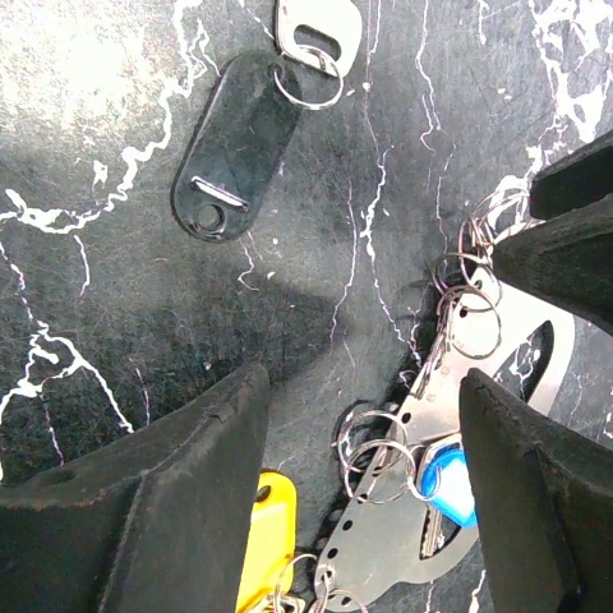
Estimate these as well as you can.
How far ahead along the tool axis is the black tag at (239, 143) from the TCP? -> 3.6 cm
How far from the camera would you say the yellow tag at (270, 549) is? -> 16.7 cm
Please report the left/right offset of the yellow tag at (270, 549) from the gripper. -> left by 2.8 cm
left/right distance from the fingertips to the black tag at (239, 143) -> left by 3.0 cm
